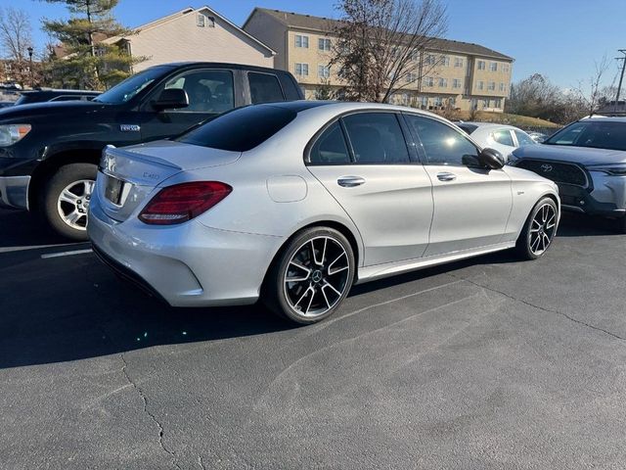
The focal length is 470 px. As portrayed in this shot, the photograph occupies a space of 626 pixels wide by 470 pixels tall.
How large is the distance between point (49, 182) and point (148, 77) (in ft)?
5.45

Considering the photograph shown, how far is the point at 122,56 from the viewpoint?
31875 mm

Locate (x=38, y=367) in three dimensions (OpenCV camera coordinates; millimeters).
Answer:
(-1643, 794, 2830)

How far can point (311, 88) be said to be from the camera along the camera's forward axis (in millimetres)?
53875

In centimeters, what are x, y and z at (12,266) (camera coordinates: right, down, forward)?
(-283, 30, 445)

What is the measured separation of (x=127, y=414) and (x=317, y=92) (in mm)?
39454

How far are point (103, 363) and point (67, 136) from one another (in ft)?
9.74

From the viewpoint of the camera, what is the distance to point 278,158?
326 centimetres

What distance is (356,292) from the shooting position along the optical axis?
424 centimetres

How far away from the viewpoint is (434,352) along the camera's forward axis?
10.6ft

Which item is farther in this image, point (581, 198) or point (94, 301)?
point (581, 198)

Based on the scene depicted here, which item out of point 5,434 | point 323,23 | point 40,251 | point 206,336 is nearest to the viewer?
point 5,434

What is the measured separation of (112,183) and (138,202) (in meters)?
0.49

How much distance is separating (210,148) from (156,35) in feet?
142

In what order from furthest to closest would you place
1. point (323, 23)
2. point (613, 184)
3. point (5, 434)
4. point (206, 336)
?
1. point (323, 23)
2. point (613, 184)
3. point (206, 336)
4. point (5, 434)

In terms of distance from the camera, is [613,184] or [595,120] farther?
[595,120]

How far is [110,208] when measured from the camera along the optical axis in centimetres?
332

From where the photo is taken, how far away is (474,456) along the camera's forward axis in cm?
227

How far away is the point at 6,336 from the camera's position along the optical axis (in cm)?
318

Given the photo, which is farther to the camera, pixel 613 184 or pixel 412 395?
pixel 613 184

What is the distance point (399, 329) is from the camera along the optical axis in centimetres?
355

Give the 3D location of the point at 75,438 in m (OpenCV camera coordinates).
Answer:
(-1.13, 0.97, 2.26)

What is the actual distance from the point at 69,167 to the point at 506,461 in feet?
15.8
